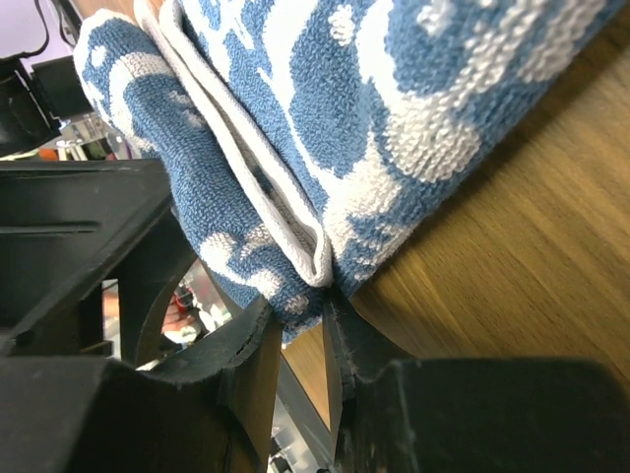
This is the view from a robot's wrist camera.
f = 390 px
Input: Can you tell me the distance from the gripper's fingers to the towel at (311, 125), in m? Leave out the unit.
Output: 0.072
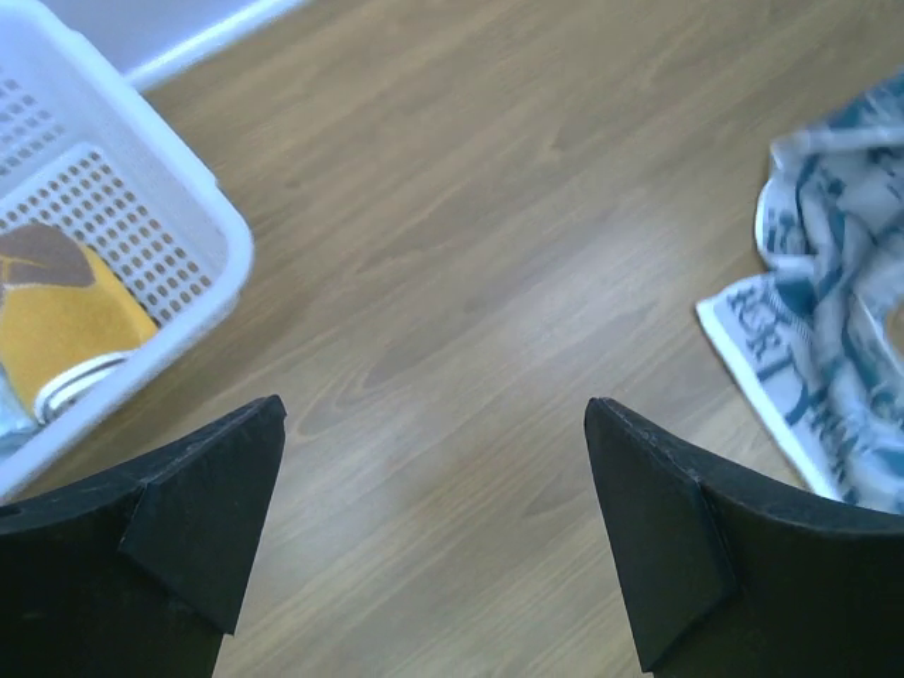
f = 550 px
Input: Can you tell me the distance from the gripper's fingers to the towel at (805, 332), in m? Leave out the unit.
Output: 0.397
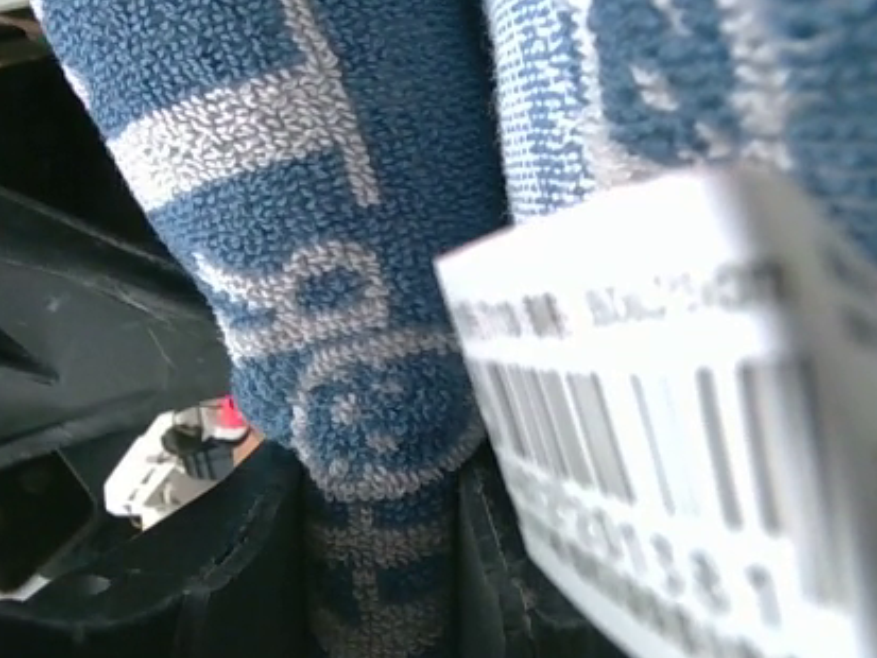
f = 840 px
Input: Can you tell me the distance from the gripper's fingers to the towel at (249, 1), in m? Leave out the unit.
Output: 0.080
